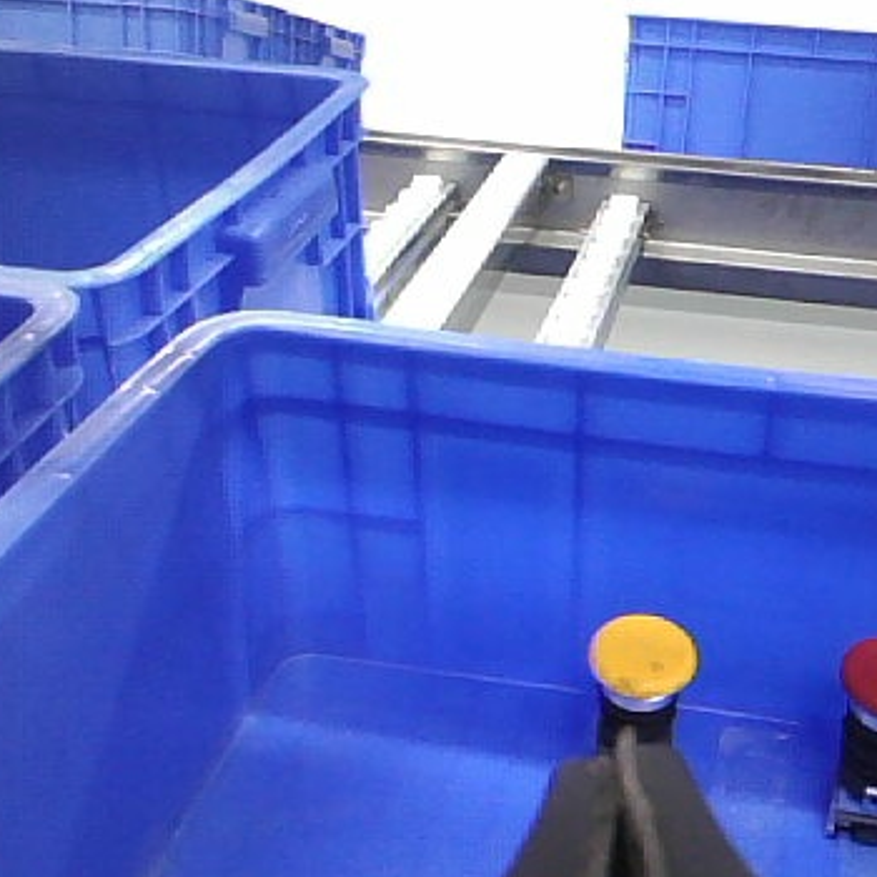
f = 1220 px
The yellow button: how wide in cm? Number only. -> 3.7
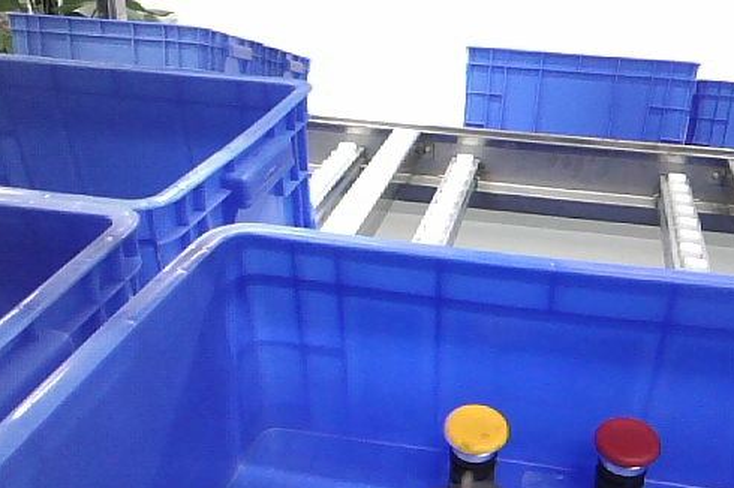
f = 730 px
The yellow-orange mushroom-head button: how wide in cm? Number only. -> 3.7
